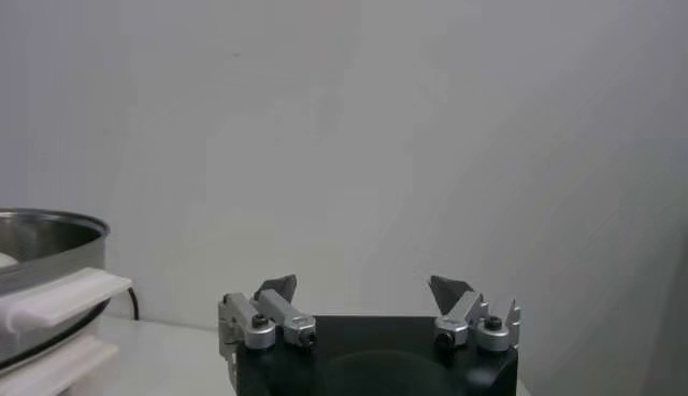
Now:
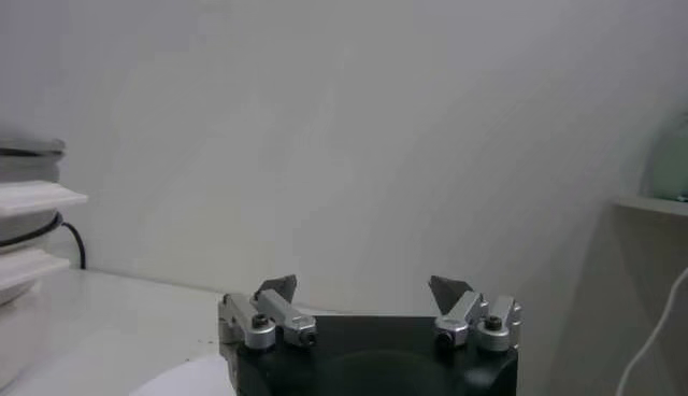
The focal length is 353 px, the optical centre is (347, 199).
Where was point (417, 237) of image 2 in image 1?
[472, 262]
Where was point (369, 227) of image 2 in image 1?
[418, 256]
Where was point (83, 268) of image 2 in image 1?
[136, 319]
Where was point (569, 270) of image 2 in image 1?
[653, 286]
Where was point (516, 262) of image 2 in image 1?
[587, 280]
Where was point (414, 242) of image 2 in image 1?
[469, 268]
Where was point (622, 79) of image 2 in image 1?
out of view
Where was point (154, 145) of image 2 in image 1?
[191, 192]
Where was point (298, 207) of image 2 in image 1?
[341, 241]
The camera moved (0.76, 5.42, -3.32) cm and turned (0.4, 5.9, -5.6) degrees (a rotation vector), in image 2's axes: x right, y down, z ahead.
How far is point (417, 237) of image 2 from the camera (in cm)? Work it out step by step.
In image 1: (472, 262)
Lens distortion: small
With the camera's turn undone = (472, 262) rotated by (-0.4, -5.9, 5.6) degrees = (426, 272)
Parallax in y = 272 - 237 = 35 px
Pixels from centre = 272 - 199 = 73 px
Depth = (focal length * move down - pixels from centre * move ahead) / parallax = (353 * 5.42 - 73 * (-3.32)) / 35 = (1913.26 - (-242.36)) / 35 = 2155.62 / 35 = 61.6 cm
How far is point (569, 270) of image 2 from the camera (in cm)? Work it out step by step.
In image 1: (653, 286)
Lens distortion: small
With the camera's turn undone = (653, 286) rotated by (-0.4, -5.9, 5.6) degrees = (586, 307)
Parallax in y = 307 - 270 = 37 px
Pixels from centre = 307 - 199 = 108 px
Depth = (focal length * move down - pixels from centre * move ahead) / parallax = (353 * 5.42 - 108 * (-3.32)) / 37 = (1913.26 - (-358.56)) / 37 = 2271.82 / 37 = 61.4 cm
